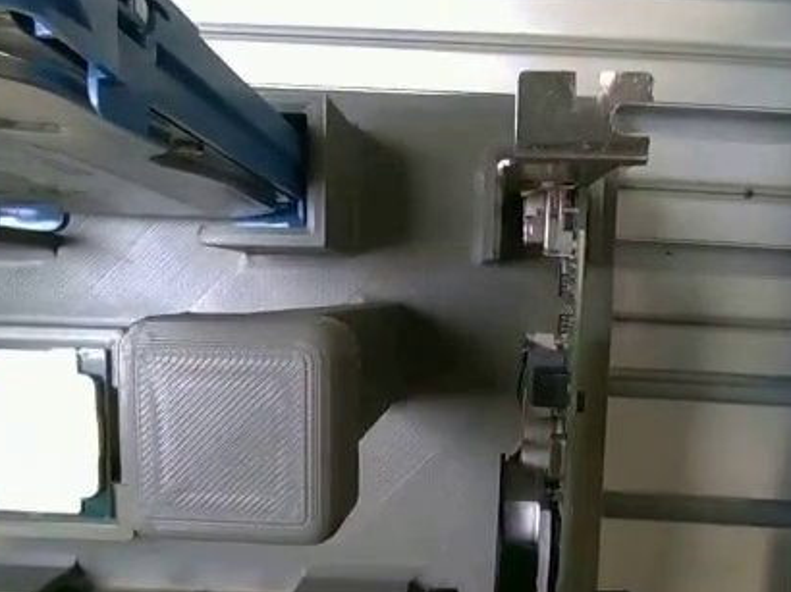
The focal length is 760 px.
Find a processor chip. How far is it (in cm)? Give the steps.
Pixel: (31, 427)
Endpoints: (29, 349), (29, 511)
Size in pixels = 511 - 349 = 162 px
Actual size: about 4.9 cm
Depth = focal length * actual size / size in pixels = 760 * 4.9 / 162 = 23.0 cm
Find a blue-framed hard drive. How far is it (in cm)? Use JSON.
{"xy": [27, 64], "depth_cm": 9.5}
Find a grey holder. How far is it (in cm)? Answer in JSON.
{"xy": [413, 297], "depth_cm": 23.3}
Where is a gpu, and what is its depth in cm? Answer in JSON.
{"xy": [550, 394], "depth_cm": 15.9}
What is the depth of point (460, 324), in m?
0.23
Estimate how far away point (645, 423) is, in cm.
24.0
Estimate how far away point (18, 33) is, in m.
0.09
